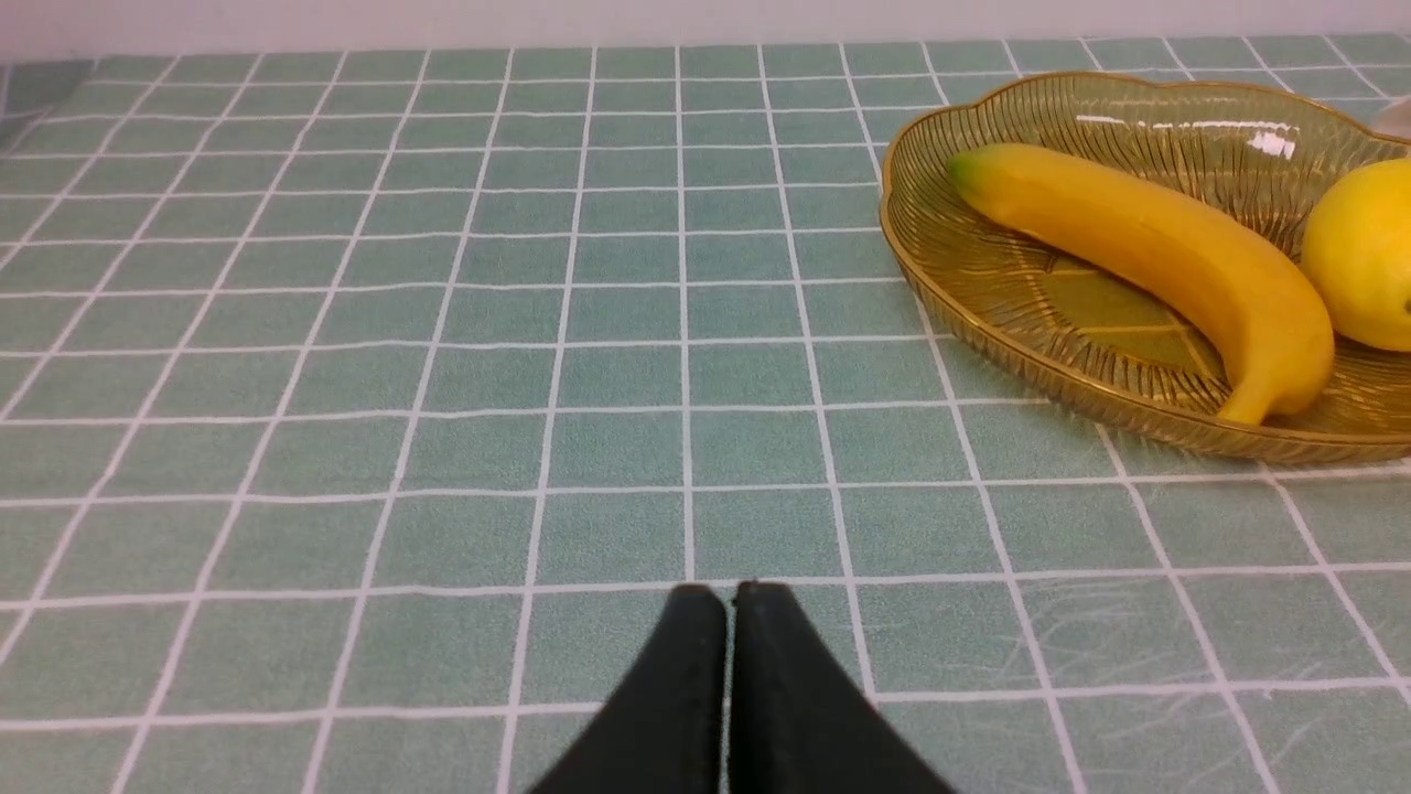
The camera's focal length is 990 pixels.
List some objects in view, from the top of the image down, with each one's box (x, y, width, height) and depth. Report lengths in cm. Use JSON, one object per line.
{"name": "yellow fruit", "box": [948, 143, 386, 282], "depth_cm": 33.3}
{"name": "yellow fruit", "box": [1302, 158, 109, 194], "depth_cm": 34.8}

